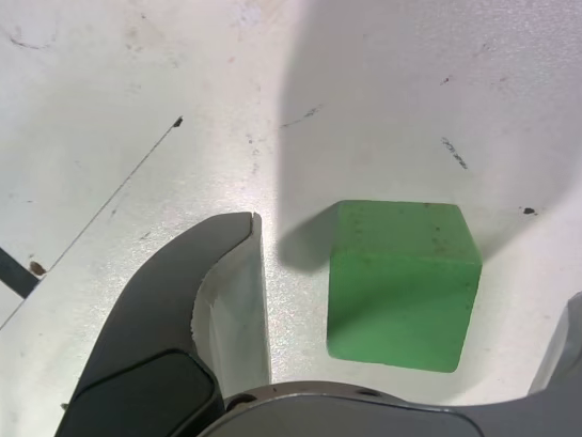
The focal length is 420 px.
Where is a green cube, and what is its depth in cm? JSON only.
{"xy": [402, 285], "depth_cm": 11.1}
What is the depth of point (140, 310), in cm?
8.4
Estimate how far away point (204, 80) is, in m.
0.14
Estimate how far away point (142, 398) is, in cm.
6.7
